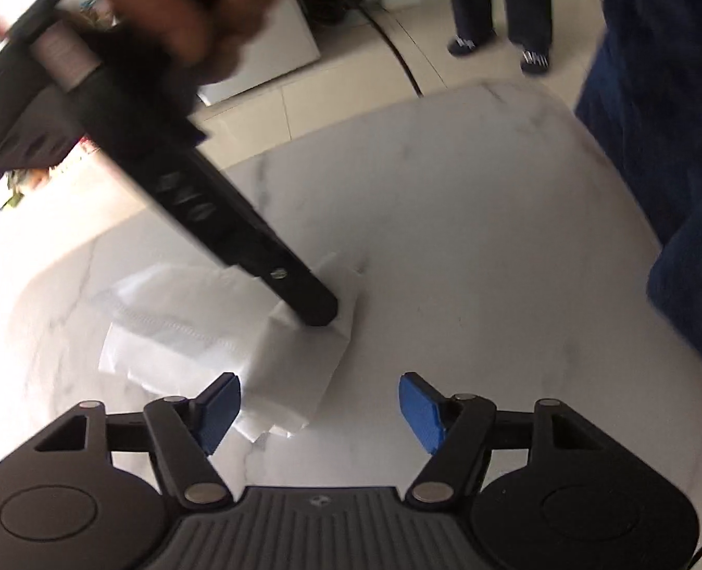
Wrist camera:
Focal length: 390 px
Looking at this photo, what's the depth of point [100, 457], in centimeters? Roughly 5.8 cm from the viewpoint.
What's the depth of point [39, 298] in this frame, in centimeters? It's 37.0 cm away.
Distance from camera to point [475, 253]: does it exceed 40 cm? nope
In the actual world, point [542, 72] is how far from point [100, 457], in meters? About 1.690 m, straight-line.
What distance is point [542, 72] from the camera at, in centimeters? Approximately 124.1 cm.
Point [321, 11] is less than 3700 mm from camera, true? yep
